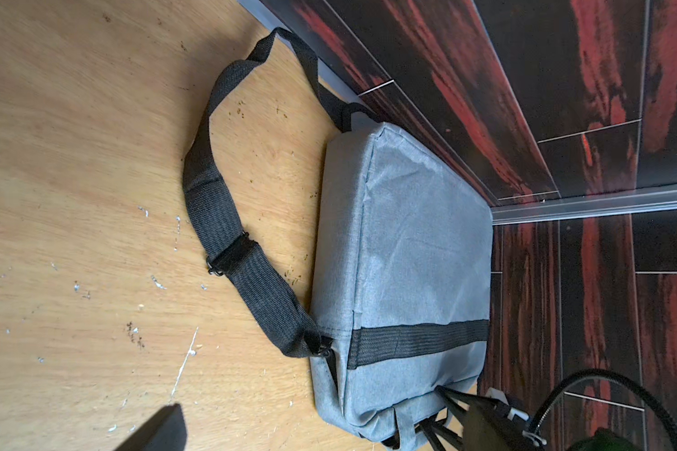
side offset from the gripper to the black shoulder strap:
Left: 63 millimeters
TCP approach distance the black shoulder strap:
158 millimeters
